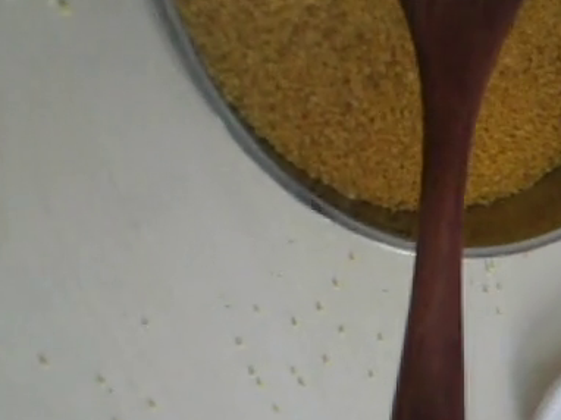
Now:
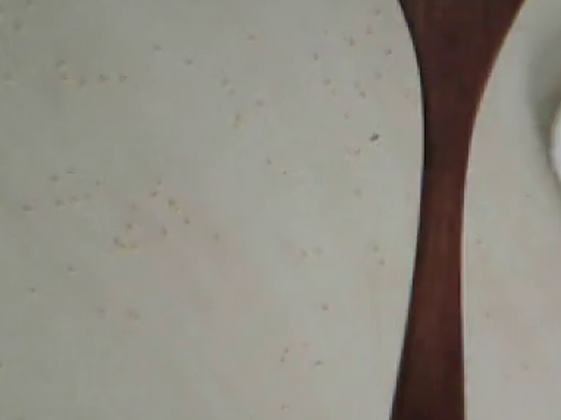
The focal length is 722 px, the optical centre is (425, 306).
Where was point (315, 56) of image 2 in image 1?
[240, 342]
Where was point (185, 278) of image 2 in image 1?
out of view
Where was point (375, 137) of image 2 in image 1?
out of view
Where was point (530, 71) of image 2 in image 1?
[520, 339]
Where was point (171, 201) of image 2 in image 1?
out of view
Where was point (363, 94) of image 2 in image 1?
[301, 381]
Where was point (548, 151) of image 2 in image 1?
out of view
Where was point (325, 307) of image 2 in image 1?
out of view
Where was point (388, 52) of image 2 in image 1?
[343, 329]
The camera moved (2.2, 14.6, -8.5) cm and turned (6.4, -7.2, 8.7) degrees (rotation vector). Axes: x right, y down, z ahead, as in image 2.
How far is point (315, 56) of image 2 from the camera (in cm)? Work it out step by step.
Same point in image 1: (240, 342)
Lens distortion: small
With the camera's turn undone = (240, 342) rotated by (-6.4, 7.2, -8.7) degrees = (346, 442)
Disparity in y = 442 − 56 = 386 px
Pixels from centre = 442 − 306 = 136 px
Depth = (focal length × move down − pixels from centre × move ahead) / disparity = (722 × 14.6 − 136 × (-8.5)) / 386 = (10541.2 − (-1156)) / 386 = 11697.2 / 386 = 30.3 cm
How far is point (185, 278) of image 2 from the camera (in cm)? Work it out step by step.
Same point in image 1: out of view, so can't triangulate
Depth by eye ≈ 30.2 cm
